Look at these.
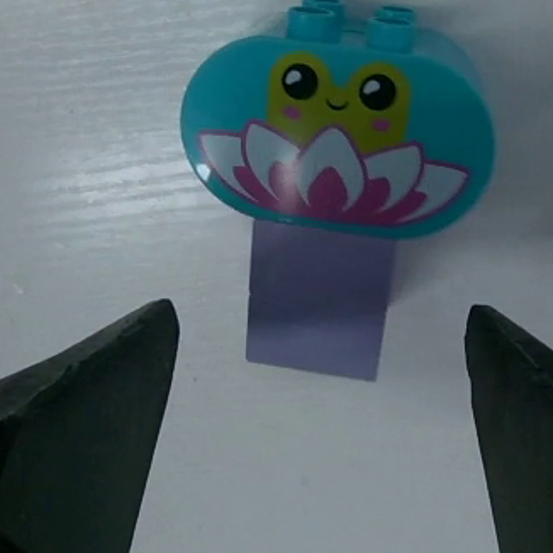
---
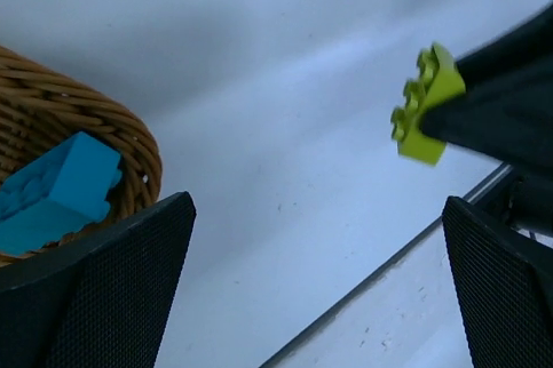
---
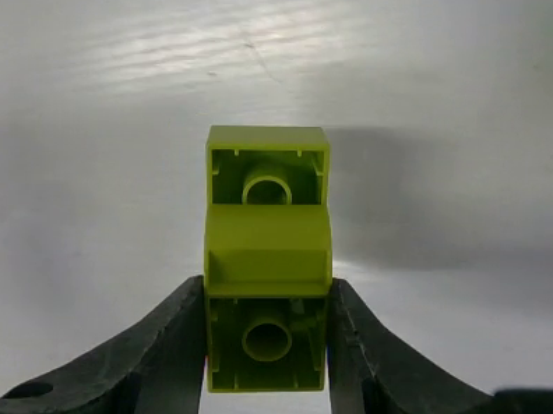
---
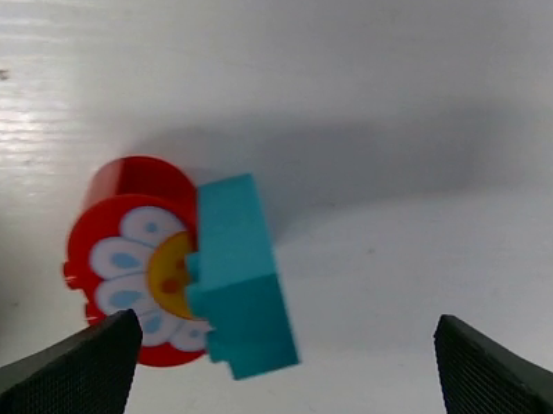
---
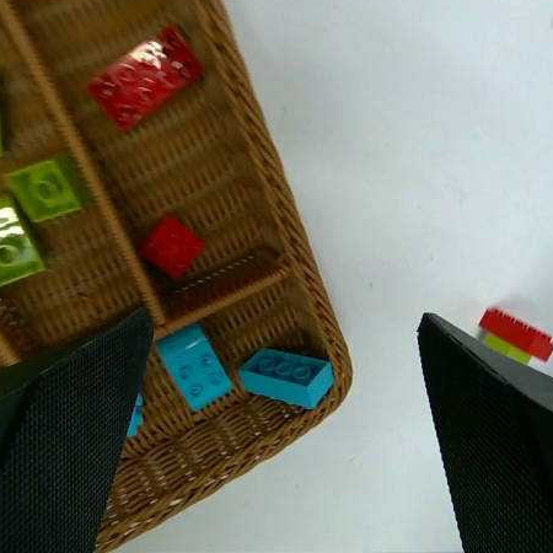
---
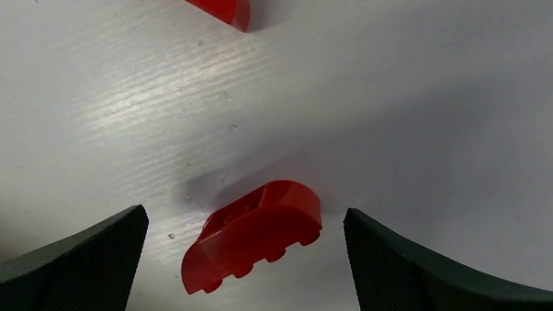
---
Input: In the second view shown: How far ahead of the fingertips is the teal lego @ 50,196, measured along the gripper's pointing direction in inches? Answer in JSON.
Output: {"result_in": 0.2}
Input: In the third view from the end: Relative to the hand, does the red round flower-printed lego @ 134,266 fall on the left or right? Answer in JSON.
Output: {"result": "left"}
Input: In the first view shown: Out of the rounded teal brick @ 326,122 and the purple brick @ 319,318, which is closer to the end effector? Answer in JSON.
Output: {"result": "purple brick"}
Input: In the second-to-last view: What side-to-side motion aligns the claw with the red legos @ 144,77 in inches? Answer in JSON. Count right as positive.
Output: {"right_in": -3.6}
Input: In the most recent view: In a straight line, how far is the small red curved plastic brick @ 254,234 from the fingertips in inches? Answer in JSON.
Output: {"result_in": 0.5}
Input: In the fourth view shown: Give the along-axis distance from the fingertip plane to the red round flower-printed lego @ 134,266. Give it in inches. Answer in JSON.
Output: {"result_in": 0.7}
